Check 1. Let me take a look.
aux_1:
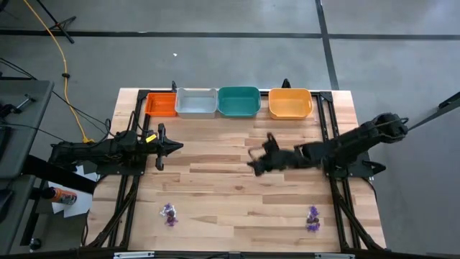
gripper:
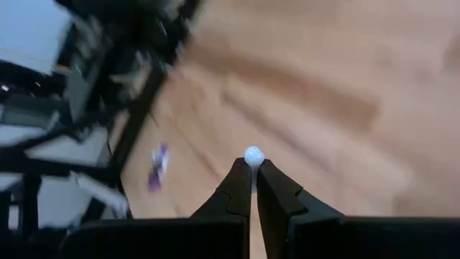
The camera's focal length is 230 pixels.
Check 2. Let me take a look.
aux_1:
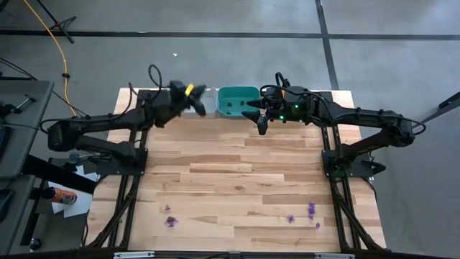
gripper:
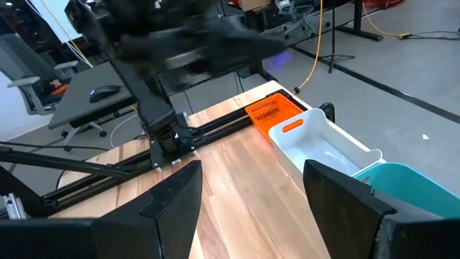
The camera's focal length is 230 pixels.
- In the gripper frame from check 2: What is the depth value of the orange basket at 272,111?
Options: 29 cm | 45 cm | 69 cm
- 69 cm
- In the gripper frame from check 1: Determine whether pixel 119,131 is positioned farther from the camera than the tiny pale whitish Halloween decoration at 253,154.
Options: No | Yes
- Yes
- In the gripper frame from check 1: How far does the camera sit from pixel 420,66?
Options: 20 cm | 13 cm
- 20 cm
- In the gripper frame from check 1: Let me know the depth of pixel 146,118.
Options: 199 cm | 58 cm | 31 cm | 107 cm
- 58 cm
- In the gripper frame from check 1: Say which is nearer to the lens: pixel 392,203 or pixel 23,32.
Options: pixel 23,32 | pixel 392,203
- pixel 392,203
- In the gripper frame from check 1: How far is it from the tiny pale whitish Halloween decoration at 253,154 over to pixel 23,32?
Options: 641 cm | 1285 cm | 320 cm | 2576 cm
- 320 cm
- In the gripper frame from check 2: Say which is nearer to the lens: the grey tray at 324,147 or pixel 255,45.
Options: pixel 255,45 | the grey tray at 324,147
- pixel 255,45
